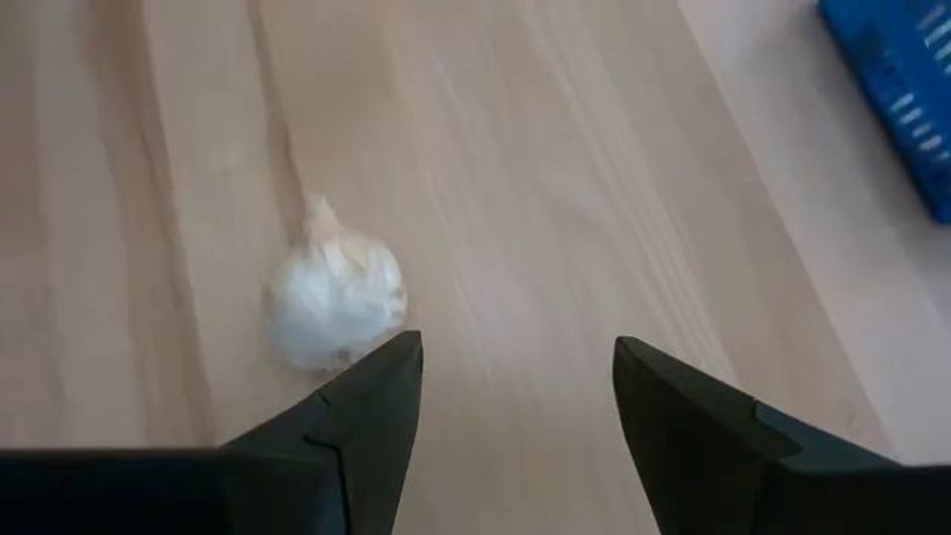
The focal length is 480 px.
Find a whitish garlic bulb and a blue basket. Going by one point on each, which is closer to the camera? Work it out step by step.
Whitish garlic bulb: at (338, 292), depth ≈ 13.9 cm
Blue basket: at (893, 31), depth ≈ 19.7 cm
Comparison: 13.9 < 19.7
Closer to the camera: whitish garlic bulb
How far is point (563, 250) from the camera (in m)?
0.192
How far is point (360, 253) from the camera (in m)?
0.145
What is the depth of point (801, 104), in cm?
21.7
